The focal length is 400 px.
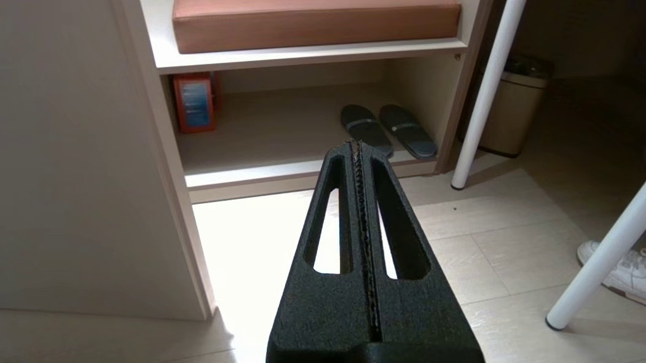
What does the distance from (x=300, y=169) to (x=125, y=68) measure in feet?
2.344

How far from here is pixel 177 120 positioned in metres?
1.258

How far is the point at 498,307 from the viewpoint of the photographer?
911 mm

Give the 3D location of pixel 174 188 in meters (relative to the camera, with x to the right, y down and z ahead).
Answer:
(-0.235, 0.011, 0.619)

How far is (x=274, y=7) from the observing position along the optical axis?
89.4cm

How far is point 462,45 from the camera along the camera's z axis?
0.998 meters

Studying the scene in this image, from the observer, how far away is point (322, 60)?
0.916 metres

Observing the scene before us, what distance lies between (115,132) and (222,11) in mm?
451

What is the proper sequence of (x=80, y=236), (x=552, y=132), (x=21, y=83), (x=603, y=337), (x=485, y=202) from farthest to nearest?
(x=552, y=132)
(x=485, y=202)
(x=603, y=337)
(x=80, y=236)
(x=21, y=83)

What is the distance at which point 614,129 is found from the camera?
143.6 cm

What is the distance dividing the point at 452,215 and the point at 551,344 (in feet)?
1.278

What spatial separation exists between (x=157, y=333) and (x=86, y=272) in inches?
7.96

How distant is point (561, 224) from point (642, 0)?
1145 millimetres

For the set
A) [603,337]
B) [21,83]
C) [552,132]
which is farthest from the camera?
[552,132]

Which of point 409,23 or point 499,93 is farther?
point 499,93

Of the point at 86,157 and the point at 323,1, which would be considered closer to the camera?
the point at 86,157

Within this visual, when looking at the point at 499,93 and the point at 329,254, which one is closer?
the point at 329,254

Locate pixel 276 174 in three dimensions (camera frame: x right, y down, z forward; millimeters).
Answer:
(-136, -21, 1153)

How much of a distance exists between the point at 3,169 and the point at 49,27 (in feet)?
0.917

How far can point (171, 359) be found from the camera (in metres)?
0.810

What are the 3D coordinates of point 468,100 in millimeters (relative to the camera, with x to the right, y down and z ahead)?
(457, -255, 1245)

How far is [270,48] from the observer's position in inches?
36.51

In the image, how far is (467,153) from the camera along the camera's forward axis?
1120mm
